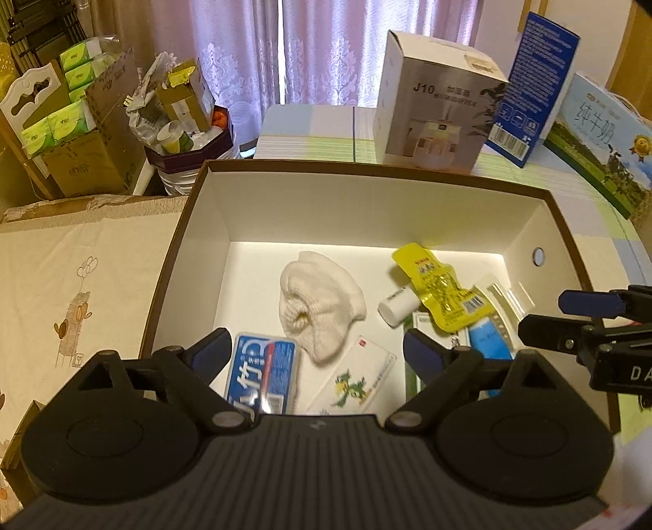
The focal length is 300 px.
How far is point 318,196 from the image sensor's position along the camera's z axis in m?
0.255

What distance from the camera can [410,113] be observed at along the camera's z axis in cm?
29.8

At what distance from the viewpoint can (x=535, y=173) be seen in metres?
0.420

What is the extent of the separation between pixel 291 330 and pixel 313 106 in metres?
0.404

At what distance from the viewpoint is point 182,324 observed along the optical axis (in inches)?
7.60

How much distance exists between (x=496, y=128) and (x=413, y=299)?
0.372 m

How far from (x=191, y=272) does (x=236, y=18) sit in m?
1.230

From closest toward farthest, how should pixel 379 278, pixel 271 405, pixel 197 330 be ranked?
pixel 271 405 → pixel 197 330 → pixel 379 278

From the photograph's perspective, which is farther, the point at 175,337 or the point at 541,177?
the point at 541,177

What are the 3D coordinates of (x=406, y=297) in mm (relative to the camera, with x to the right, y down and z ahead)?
(77, 33, 258)

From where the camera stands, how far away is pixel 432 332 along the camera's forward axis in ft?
0.775

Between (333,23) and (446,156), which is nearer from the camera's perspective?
(446,156)

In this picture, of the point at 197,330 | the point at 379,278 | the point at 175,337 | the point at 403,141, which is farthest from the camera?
the point at 403,141

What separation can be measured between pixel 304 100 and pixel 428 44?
1100mm

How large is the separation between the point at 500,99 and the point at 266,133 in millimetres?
330

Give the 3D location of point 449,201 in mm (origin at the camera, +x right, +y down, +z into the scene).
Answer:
(116, -51, 250)

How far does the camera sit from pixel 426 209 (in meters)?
0.261

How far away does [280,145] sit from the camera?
41.2cm

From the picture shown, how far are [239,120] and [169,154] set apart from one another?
2.252 ft

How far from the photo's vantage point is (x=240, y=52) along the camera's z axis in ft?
3.428

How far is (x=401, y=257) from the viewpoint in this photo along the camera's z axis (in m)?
0.268

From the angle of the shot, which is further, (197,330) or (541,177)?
(541,177)

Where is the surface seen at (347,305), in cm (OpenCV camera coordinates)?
(2.3, 3.7, 24.5)
